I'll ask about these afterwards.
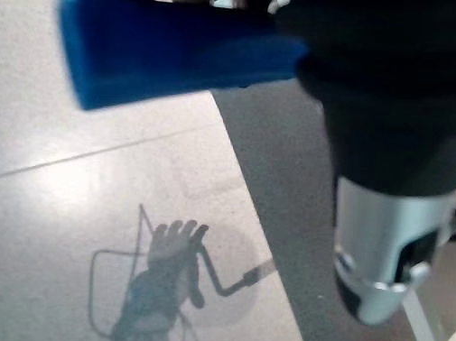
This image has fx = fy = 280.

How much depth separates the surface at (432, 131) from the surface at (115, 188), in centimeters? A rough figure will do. 41 centimetres
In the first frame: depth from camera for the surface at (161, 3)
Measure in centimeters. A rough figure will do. 8 centimetres
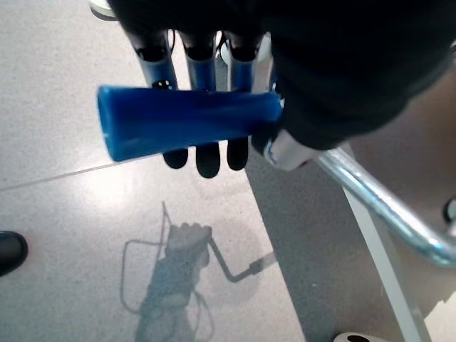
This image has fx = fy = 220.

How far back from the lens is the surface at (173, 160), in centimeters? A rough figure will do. 13 centimetres
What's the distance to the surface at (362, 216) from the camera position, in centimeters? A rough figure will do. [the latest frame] 41 centimetres
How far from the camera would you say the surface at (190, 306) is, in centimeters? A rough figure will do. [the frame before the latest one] 45 centimetres
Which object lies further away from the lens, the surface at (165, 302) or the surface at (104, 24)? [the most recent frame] the surface at (104, 24)
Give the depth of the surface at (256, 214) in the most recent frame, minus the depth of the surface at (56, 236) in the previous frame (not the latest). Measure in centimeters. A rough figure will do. 8 centimetres
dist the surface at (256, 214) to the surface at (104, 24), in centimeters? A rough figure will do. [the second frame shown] 55 centimetres
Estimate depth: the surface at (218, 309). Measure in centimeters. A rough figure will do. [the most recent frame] 42 centimetres
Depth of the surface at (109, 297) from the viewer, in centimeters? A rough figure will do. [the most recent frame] 38 centimetres
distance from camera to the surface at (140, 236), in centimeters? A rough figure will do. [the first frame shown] 46 centimetres
